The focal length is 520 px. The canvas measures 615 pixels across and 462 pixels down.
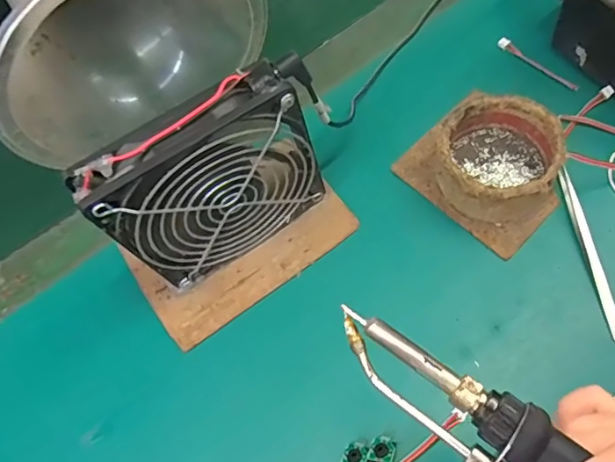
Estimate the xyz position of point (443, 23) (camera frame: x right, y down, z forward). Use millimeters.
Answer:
(119, -179, 436)

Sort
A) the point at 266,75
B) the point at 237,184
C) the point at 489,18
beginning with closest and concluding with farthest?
1. the point at 266,75
2. the point at 237,184
3. the point at 489,18

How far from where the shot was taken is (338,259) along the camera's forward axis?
1.178 feet

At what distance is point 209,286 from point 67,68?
0.17 meters

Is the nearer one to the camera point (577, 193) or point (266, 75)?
point (266, 75)

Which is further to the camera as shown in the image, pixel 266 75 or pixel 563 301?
pixel 563 301

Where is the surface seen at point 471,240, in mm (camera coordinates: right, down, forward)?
(116, 6, 347)

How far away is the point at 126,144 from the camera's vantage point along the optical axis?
276mm

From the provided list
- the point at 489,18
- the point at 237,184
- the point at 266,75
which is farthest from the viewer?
the point at 489,18

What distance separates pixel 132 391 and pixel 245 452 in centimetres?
8.3

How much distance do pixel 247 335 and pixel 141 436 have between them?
85 millimetres

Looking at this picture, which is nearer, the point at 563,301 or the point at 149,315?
the point at 563,301

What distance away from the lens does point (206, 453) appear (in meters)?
0.33

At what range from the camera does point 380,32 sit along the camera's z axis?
446 millimetres

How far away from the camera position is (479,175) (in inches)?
14.24

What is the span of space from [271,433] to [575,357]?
0.642ft

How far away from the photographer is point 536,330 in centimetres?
31.2

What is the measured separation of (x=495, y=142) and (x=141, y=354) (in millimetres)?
287

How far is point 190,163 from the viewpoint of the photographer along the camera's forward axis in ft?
0.94

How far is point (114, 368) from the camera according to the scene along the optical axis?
358 millimetres

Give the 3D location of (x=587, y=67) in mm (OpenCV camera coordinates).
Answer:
(221, -130, 379)

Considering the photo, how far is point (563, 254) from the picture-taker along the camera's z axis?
1.087ft

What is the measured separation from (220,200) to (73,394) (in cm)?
16.1
